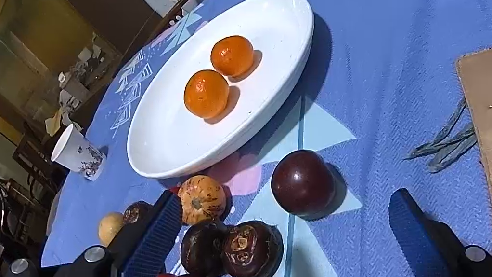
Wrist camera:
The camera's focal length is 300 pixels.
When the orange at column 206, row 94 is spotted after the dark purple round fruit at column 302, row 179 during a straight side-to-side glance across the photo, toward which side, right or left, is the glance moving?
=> Left.
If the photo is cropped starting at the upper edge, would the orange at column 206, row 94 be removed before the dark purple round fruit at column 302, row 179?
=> Yes.
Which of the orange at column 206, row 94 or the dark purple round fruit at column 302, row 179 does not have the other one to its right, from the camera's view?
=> The dark purple round fruit.
